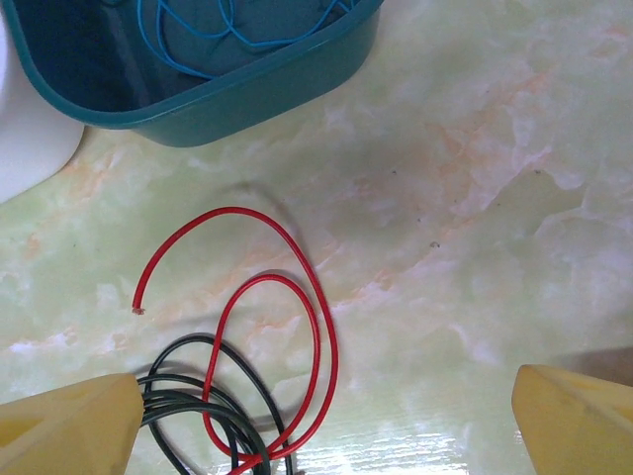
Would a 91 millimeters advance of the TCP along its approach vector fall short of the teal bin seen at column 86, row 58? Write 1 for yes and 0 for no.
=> 1
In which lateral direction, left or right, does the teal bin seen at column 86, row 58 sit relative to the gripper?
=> Left, judging by the image.
